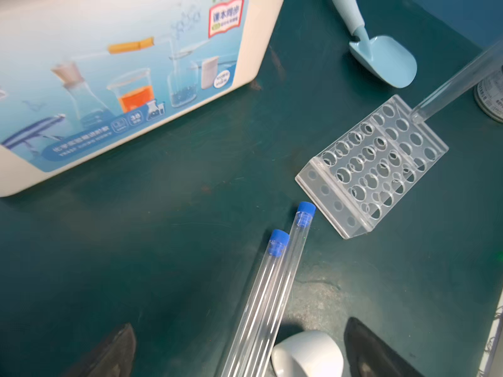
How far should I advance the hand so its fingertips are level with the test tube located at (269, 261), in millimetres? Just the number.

81

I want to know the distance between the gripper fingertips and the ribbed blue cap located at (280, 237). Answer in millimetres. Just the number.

96

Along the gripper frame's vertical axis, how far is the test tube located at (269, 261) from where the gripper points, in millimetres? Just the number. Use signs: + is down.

33

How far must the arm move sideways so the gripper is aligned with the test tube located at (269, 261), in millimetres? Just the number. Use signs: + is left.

-30

